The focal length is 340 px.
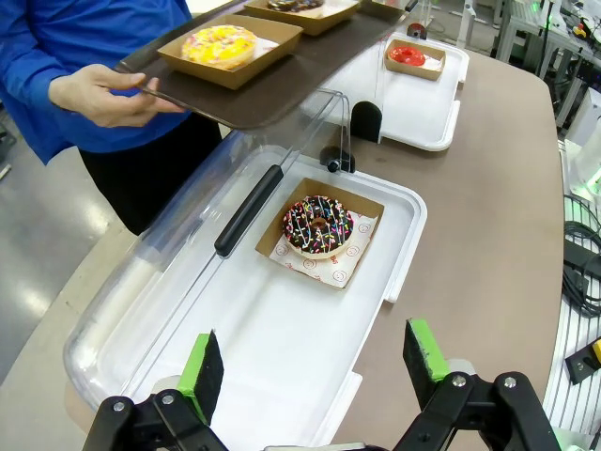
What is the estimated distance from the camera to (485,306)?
1.346 ft

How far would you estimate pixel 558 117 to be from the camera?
1.723 m

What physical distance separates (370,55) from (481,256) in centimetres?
57.0

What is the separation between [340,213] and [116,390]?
0.341 metres

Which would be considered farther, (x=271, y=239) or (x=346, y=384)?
(x=271, y=239)

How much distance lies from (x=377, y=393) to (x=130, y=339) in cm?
28.0

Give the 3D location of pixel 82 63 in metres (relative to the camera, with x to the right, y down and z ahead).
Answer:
(-0.363, -0.278, 0.435)

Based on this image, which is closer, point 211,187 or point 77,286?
point 211,187

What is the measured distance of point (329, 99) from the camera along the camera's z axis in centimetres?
37.4

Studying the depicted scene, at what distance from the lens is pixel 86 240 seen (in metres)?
1.614

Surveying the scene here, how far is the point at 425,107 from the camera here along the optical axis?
25.02 inches

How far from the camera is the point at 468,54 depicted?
0.784 m

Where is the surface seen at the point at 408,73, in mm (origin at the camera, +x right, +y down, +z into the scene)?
(252, -362, 703)

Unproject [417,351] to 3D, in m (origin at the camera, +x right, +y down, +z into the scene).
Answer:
(0.044, 0.045, 0.116)

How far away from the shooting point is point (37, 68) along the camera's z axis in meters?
0.333

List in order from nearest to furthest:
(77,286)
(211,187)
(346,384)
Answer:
(211,187), (346,384), (77,286)

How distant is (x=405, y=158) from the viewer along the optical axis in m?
0.565

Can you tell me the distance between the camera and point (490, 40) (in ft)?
8.149

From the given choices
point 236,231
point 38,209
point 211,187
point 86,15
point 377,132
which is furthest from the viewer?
point 38,209

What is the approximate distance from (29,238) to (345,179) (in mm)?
2093

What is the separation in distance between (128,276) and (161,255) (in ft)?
0.126

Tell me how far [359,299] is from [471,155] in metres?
0.360
